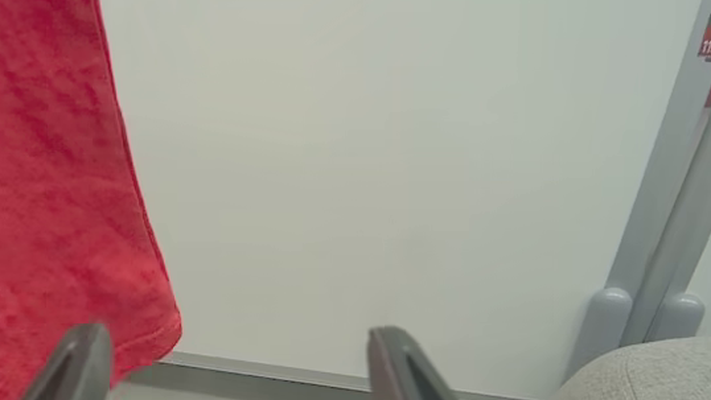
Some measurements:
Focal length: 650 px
how far is the point at 706,217 from the point at 489,124 in real life
In cm, please. Answer: approximately 22.7 centimeters
Please tell me the depth of the point at 225,66 as seen from the camera. In cm, please. Answer: approximately 65.4 centimeters
Quick one: the point at 268,330 or the point at 489,52, which is farther out from the camera? Answer: the point at 268,330
distance from camera to the point at 706,217 (cm)? Answer: approximately 70.0 centimeters
